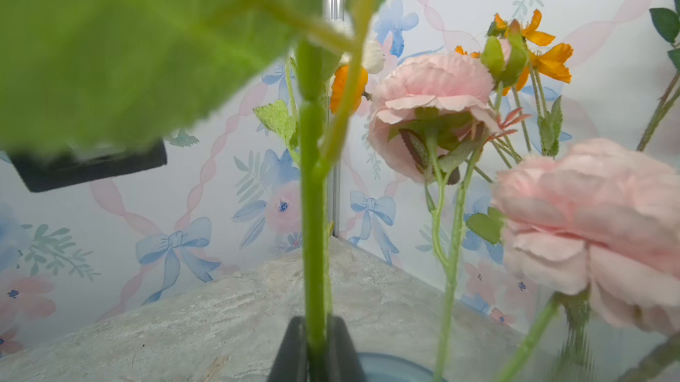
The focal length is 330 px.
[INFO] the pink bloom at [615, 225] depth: 4.3 in
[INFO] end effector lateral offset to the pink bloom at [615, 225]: 3.9 in to the right
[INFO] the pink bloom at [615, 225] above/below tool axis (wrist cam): 0.7 in up
